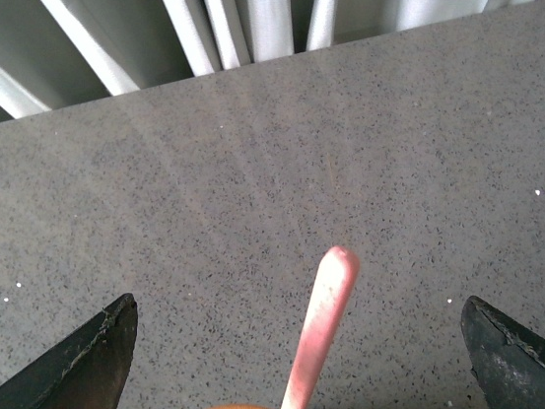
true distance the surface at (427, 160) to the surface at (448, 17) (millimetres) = 178
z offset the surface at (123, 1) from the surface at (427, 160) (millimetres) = 55
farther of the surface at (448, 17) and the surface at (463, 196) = surface at (448, 17)
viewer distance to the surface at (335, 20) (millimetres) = 399
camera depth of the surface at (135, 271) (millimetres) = 325
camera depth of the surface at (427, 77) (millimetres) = 373
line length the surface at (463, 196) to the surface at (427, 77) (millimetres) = 132
